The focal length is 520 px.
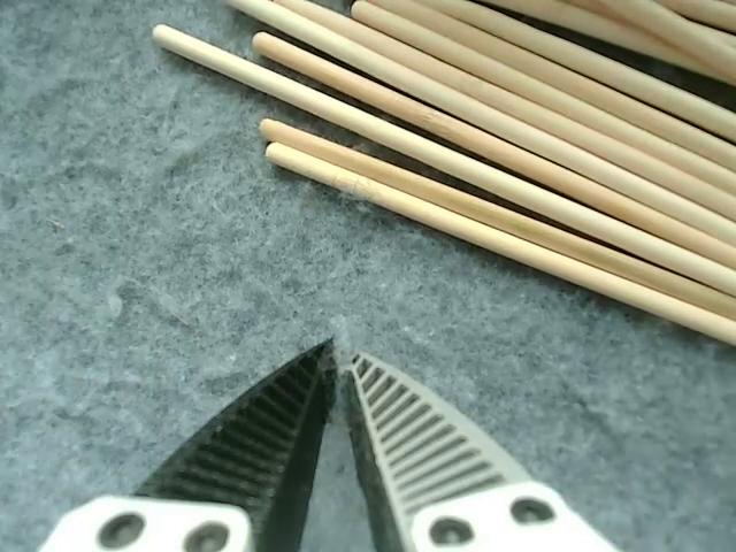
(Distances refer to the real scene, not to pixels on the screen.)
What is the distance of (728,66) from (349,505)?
0.146 metres

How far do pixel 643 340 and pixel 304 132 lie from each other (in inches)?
4.01

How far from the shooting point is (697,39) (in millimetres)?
130

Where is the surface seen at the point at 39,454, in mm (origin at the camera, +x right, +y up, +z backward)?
(-90, -49, -142)

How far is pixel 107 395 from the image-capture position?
14.2 cm

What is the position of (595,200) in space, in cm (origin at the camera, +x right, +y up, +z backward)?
(5.7, 1.9, -13.0)

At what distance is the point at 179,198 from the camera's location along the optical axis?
0.144 metres

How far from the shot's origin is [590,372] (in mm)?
131

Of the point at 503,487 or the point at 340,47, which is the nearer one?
the point at 503,487

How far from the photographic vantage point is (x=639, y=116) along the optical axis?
0.130m

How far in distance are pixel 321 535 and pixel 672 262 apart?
0.362 feet

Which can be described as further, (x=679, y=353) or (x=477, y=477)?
(x=679, y=353)

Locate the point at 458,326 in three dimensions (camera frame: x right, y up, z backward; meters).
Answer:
(0.023, -0.013, -0.134)

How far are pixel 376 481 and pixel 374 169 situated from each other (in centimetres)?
7.9

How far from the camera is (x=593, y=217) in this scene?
0.422 ft

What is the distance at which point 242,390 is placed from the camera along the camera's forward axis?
139mm

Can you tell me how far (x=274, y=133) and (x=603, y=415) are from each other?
111mm

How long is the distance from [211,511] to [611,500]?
103 mm

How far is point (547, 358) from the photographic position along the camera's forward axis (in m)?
0.132

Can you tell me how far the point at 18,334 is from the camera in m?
0.145

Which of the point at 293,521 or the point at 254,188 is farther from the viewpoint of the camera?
the point at 254,188
